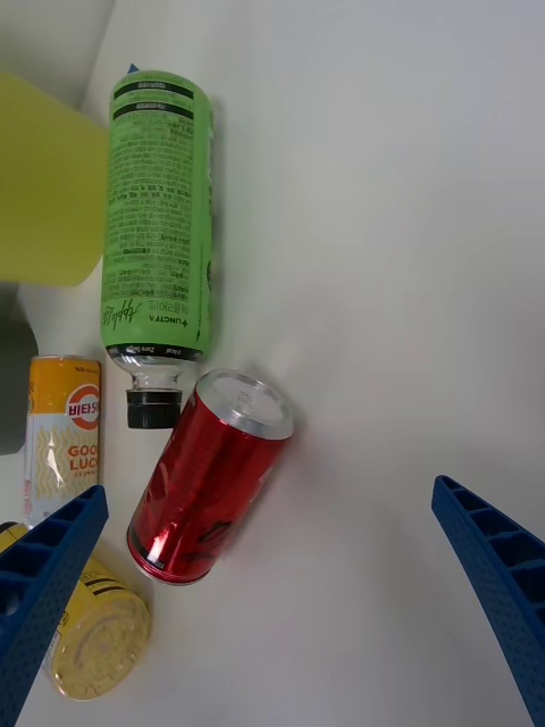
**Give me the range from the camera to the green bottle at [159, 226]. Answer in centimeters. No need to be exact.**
24 cm

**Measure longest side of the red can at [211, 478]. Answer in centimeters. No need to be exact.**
11 cm

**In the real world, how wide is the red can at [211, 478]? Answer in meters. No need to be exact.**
0.05 m

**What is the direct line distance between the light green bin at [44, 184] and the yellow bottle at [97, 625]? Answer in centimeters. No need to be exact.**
31 cm

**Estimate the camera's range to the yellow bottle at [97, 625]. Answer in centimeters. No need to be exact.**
27 cm

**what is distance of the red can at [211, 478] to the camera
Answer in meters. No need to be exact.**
0.20 m

